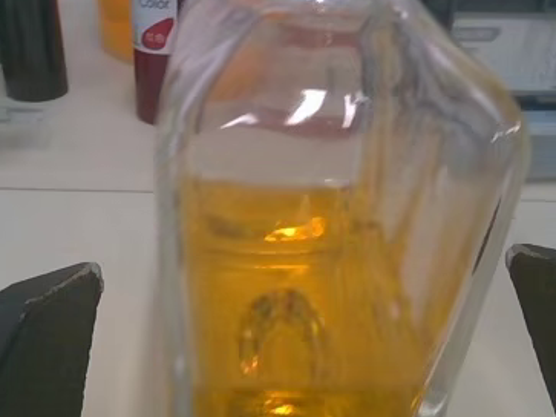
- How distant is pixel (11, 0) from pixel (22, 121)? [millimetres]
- around 68 millimeters
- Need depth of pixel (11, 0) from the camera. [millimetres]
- around 332 millimeters
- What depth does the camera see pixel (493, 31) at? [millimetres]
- around 289 millimeters
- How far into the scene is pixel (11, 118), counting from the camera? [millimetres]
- around 346 millimeters
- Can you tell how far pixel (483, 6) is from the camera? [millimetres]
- around 283 millimeters
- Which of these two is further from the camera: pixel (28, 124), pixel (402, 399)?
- pixel (28, 124)
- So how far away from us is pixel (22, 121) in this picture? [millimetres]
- around 351 millimeters
